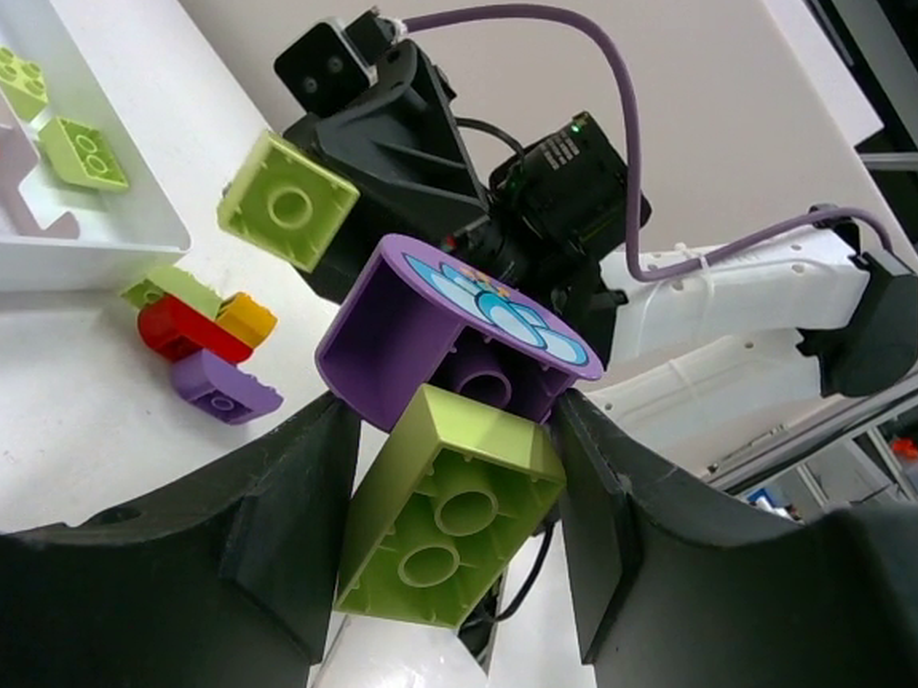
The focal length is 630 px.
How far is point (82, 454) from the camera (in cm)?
30.4
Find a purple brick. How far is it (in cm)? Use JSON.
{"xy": [232, 395], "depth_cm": 37.6}
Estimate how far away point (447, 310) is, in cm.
12.7
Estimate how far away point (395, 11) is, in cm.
73.5
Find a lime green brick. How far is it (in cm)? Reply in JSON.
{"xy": [465, 478], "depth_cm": 12.1}
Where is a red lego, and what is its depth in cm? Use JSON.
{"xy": [174, 331], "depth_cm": 36.1}
